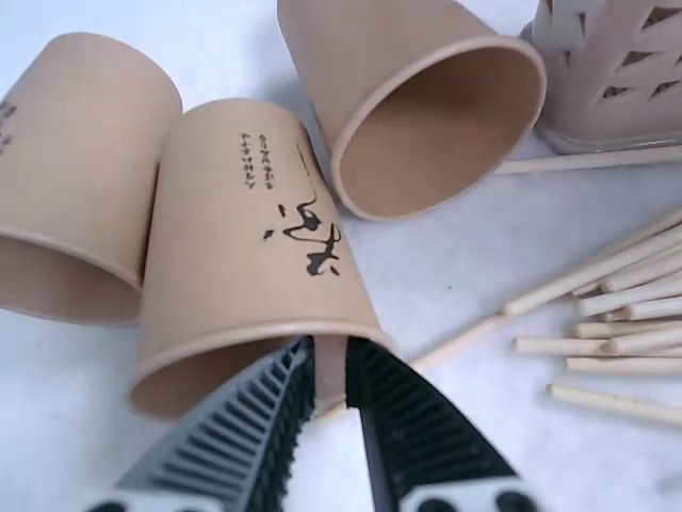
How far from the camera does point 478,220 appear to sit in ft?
0.60

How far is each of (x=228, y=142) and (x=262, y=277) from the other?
1.86 inches

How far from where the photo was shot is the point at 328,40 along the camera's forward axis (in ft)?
0.50

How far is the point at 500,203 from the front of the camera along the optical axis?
0.605 feet

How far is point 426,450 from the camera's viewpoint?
8.9cm

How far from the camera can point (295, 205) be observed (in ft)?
0.43

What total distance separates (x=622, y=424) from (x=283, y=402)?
116 millimetres

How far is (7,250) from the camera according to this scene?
0.563ft

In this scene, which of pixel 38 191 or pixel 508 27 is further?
pixel 508 27

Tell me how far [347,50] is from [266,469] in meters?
0.11

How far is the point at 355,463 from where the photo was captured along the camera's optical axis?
15.8cm

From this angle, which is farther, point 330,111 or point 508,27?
point 508,27

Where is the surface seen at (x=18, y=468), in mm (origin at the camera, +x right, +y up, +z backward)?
(-115, -75, -170)

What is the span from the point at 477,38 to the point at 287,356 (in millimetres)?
94

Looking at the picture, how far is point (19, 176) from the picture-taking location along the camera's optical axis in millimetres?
131

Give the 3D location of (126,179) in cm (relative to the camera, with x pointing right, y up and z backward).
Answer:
(-6.6, 2.4, -14.9)

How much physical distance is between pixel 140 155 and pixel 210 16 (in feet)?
0.38

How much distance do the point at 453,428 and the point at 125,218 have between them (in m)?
0.11

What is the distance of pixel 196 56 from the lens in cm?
22.8

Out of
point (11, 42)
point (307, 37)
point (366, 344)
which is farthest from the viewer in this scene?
point (11, 42)

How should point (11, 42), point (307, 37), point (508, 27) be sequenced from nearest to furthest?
point (307, 37) → point (508, 27) → point (11, 42)

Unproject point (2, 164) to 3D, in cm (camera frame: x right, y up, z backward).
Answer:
(-9.3, 2.5, -13.3)

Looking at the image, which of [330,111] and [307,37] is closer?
[330,111]
